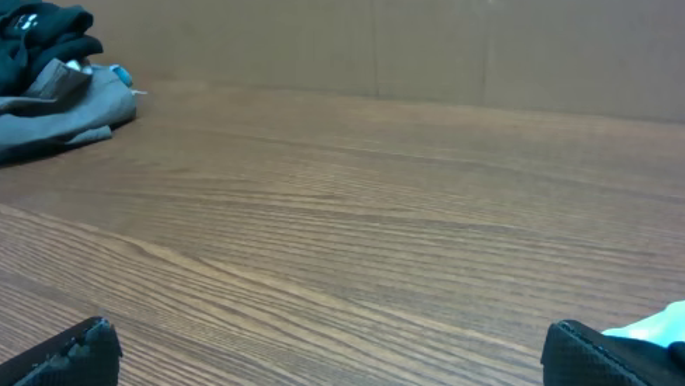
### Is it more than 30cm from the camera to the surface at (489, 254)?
Yes

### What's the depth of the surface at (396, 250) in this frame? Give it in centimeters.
~37.9cm

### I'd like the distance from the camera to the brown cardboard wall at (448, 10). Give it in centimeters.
~55.4cm

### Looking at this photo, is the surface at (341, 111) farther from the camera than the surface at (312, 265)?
Yes

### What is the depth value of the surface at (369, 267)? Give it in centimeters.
~36.5cm

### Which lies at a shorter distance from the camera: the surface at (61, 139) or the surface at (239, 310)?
The surface at (239, 310)

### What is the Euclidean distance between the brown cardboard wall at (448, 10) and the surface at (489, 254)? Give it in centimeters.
~33.1cm

